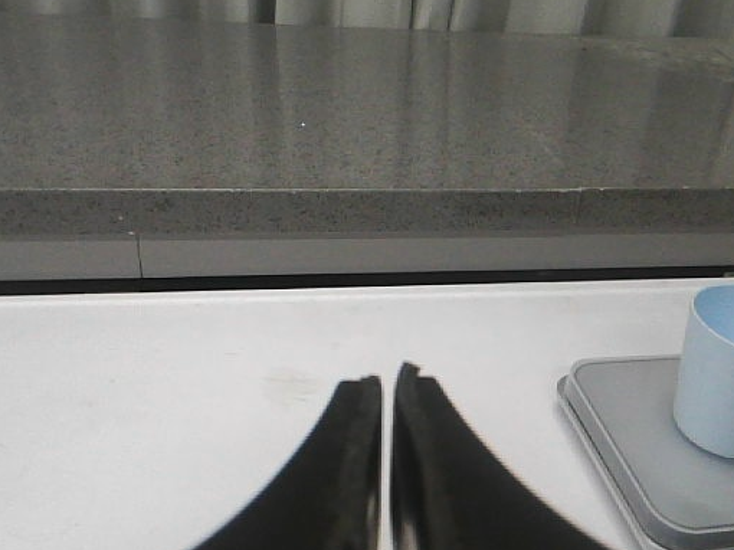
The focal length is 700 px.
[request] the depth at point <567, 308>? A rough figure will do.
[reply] About 61 centimeters.
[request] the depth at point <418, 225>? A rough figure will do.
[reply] About 60 centimeters.
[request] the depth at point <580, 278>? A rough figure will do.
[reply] About 66 centimeters.
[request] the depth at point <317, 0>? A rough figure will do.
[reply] About 109 centimeters.
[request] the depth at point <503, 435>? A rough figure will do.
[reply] About 47 centimeters.
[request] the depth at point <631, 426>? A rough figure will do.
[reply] About 43 centimeters.
